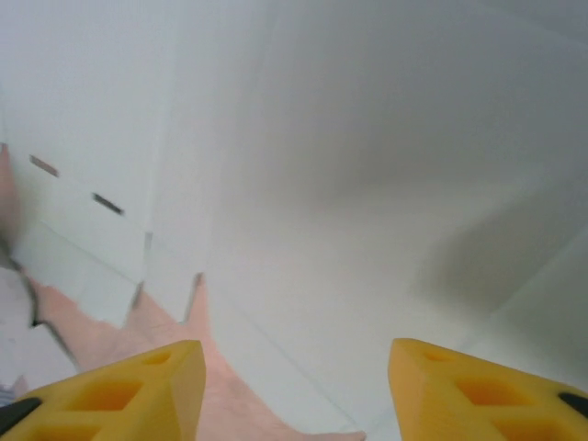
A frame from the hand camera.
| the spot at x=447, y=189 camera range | 3.9 inches |
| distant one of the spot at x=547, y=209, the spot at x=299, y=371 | the spot at x=299, y=371 |
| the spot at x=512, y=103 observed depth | 3.3 inches |
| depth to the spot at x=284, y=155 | 5.1 inches |
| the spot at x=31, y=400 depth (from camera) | 2.5 inches |
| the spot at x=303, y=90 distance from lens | 4.6 inches |
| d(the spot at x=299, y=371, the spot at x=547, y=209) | 4.5 inches |
